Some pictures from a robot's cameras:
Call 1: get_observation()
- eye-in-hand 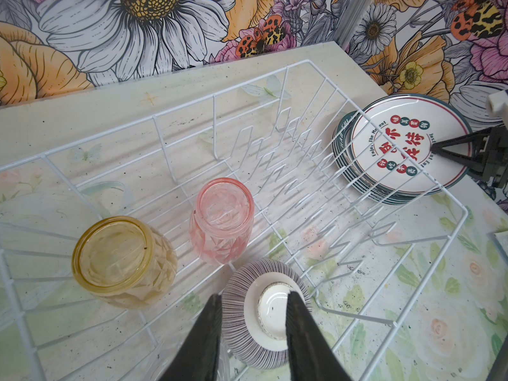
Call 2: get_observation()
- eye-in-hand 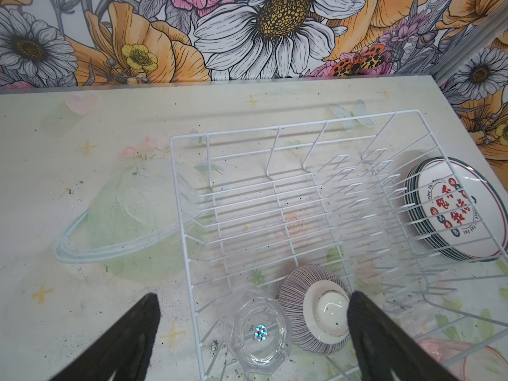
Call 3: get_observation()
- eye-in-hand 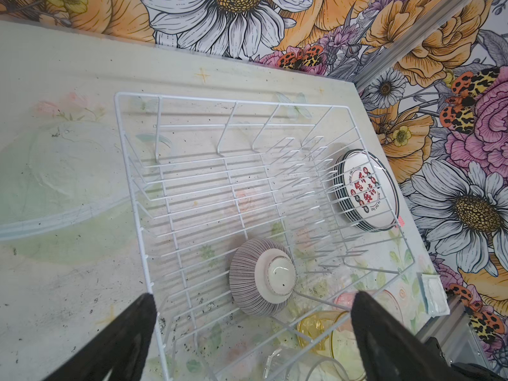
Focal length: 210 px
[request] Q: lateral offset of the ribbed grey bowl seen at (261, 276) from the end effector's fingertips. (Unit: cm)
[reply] right by 1.2
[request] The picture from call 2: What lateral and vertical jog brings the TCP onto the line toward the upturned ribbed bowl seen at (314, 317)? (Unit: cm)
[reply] right by 7.7 / down by 17.4
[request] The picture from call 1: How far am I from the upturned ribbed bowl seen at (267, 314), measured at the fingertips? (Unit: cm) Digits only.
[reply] 14.2
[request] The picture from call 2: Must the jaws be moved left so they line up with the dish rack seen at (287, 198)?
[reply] Nope
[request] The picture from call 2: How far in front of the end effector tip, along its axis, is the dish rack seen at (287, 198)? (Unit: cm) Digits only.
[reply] 29.4
